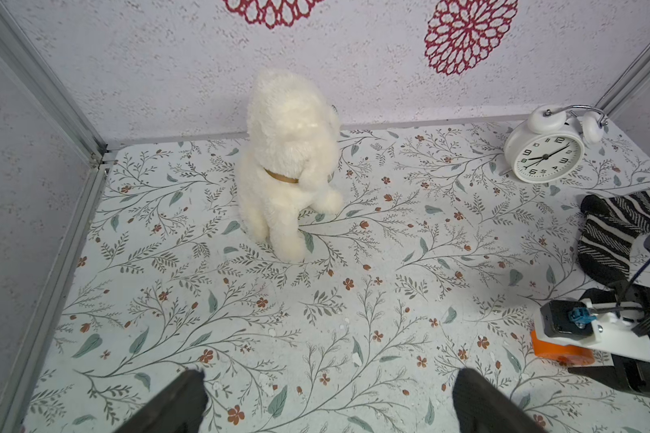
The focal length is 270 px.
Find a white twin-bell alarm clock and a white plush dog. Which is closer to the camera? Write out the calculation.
White twin-bell alarm clock: at (546, 141), depth ≈ 44.8 cm
White plush dog: at (289, 158), depth ≈ 29.3 cm
Compare the depths: 29.3 < 44.8
Closer: white plush dog
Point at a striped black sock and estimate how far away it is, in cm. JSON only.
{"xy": [624, 217], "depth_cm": 48.7}
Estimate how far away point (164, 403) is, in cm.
7.6
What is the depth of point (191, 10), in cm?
39.8
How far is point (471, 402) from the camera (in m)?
0.085
